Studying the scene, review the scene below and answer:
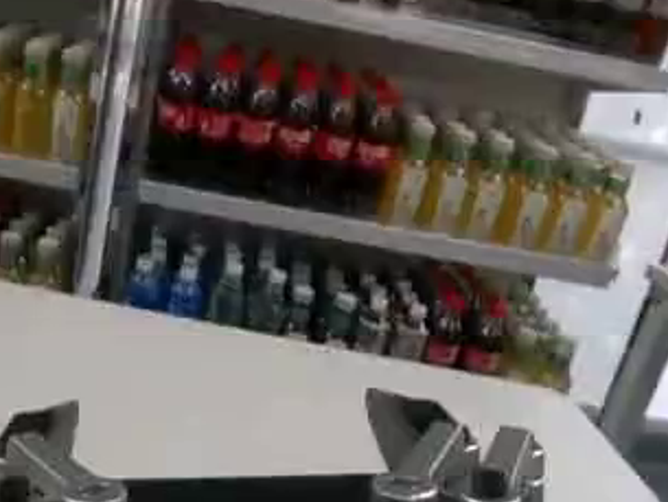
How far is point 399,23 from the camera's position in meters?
1.263

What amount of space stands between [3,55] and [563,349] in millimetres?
1179

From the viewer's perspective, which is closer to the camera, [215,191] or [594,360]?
[215,191]

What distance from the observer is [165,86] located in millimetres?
1243

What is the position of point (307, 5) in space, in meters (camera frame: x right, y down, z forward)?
(-0.048, -0.411, 1.232)

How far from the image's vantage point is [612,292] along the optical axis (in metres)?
2.022

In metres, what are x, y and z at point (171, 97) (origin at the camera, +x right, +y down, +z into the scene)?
(-0.286, -0.269, 1.250)

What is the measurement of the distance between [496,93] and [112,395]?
4.525ft

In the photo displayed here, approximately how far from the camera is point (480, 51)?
1302mm

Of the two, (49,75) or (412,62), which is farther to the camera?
(412,62)

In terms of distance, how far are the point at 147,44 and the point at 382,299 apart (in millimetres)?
631

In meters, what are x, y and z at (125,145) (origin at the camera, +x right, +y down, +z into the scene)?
(-0.353, -0.178, 1.193)

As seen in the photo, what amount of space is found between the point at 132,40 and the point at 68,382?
778 mm

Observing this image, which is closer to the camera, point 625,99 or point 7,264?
point 7,264

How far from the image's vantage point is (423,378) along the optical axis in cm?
61.0

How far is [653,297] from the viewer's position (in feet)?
4.305

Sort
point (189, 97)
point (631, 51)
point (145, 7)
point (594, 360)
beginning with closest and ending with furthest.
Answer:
point (145, 7)
point (189, 97)
point (631, 51)
point (594, 360)

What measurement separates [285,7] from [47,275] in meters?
0.639

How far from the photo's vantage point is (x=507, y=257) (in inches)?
54.78

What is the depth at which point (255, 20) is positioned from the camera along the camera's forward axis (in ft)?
4.911

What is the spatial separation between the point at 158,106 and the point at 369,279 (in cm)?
55.2

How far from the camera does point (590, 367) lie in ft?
6.817

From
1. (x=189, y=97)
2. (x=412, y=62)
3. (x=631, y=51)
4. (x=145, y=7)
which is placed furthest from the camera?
(x=412, y=62)
